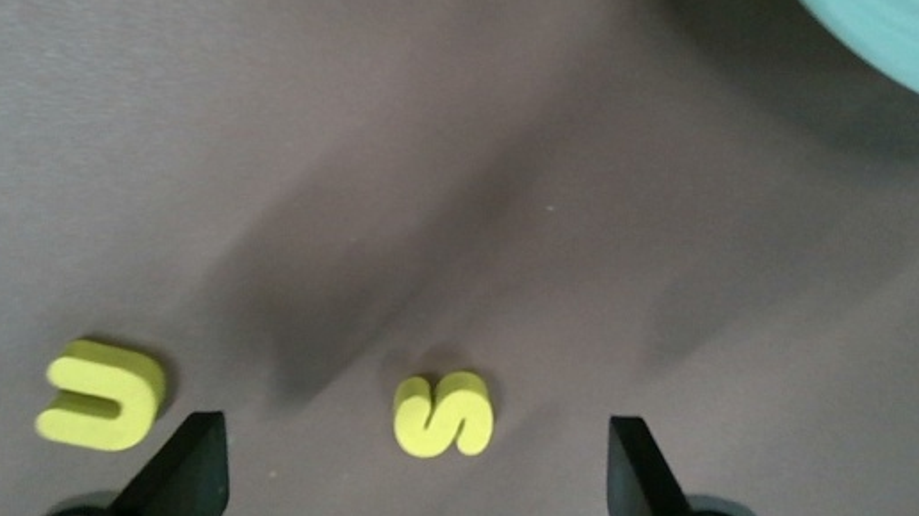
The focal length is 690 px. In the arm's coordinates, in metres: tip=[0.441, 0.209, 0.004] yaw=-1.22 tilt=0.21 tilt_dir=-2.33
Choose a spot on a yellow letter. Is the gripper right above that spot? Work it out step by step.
Yellow letter: at (426, 426)
Going straight down, the gripper lands at: (422, 419)
Error right in the image ≈ 0.001 m
Error up in the image ≈ -0.003 m
Image right, in the arm's axes = (cos(yaw), sin(yaw)) = (cos(-1.22), sin(-1.22)) = (0.344, -0.939)
Image up, in the arm's axes = (-sin(yaw), cos(yaw)) = (0.939, 0.344)
Move = error right × image right + error up × image up = 0.001 × (0.344, -0.939) + (-0.003) × (0.939, 0.344) = (-0.002, -0.002) m
Target = tip + move = (0.441, 0.209) + (-0.002, -0.002) = (0.439, 0.207) m
Length of the move = √((-0.002)² + (-0.002)²) = 0.003 m
Lined up (within 0.02 m)? 0.003 < 0.02, so yes
